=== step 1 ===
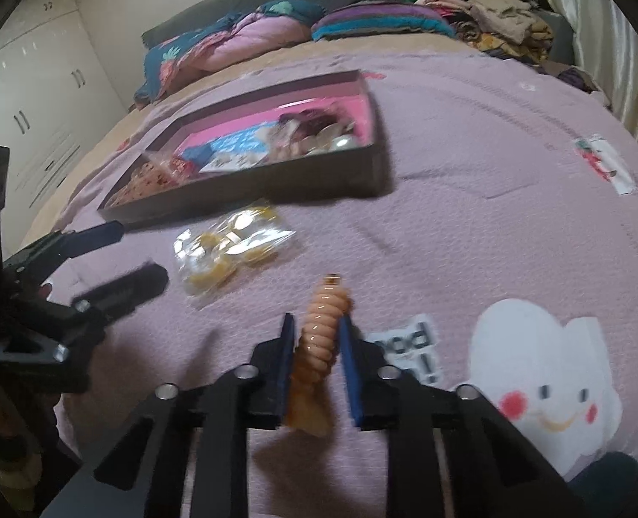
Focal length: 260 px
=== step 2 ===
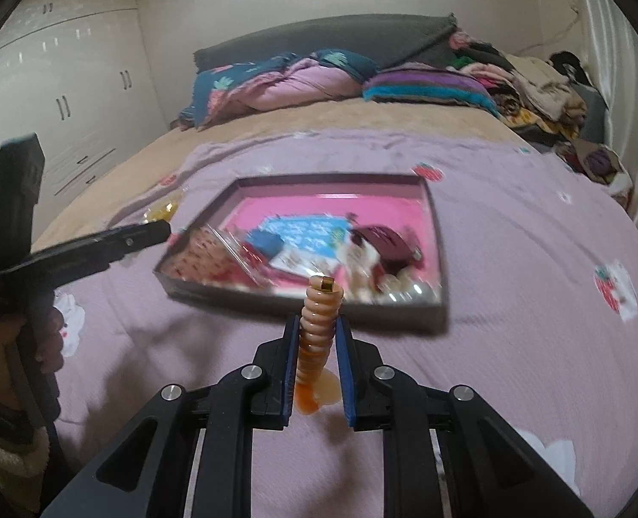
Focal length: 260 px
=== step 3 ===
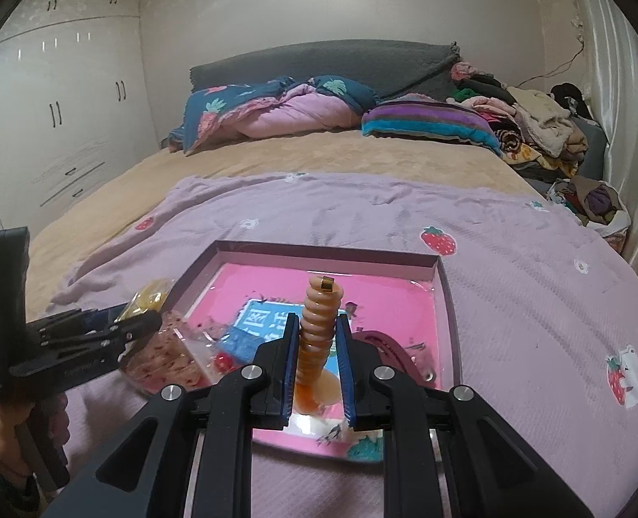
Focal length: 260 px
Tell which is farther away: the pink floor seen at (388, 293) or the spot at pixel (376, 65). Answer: the spot at pixel (376, 65)
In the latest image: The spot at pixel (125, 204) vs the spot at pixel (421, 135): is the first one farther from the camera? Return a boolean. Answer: false
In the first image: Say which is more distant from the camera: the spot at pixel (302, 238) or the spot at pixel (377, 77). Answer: the spot at pixel (377, 77)
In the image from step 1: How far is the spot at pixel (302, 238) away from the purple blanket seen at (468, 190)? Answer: 12.1 cm
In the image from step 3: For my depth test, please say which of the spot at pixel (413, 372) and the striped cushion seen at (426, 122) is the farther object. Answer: the striped cushion seen at (426, 122)
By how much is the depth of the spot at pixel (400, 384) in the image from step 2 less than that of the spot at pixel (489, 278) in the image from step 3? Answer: 22.0 cm
